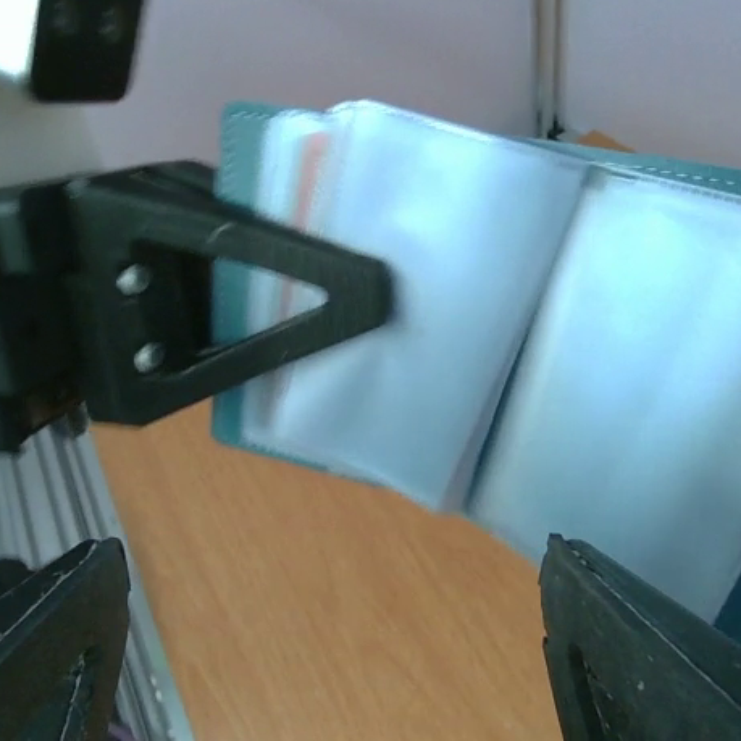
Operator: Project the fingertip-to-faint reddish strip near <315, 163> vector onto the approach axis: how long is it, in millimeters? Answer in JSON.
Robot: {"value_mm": 84}
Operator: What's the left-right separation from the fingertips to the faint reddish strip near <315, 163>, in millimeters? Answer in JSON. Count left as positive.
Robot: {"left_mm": 5}
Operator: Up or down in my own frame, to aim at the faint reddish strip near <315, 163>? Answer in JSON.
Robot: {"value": "up"}
